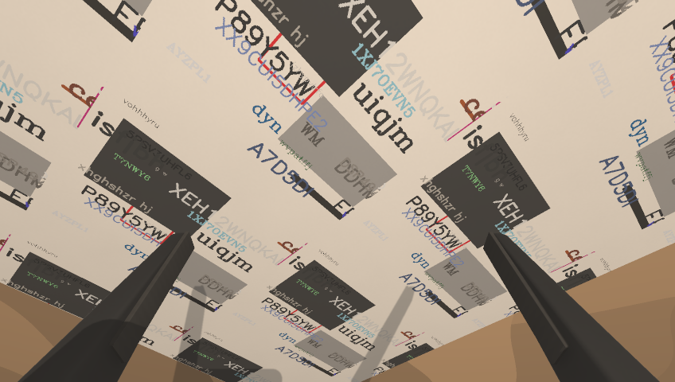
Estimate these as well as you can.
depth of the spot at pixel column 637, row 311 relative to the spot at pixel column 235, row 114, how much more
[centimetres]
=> 5 centimeters
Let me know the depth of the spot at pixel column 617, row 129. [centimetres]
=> 9 centimeters
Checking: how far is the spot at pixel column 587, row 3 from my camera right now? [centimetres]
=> 7 centimeters
